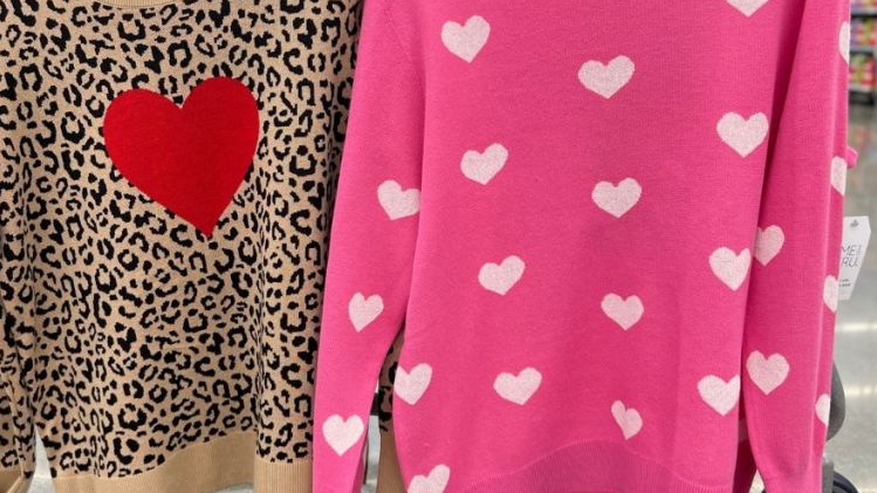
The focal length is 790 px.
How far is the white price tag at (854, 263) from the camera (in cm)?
104.0
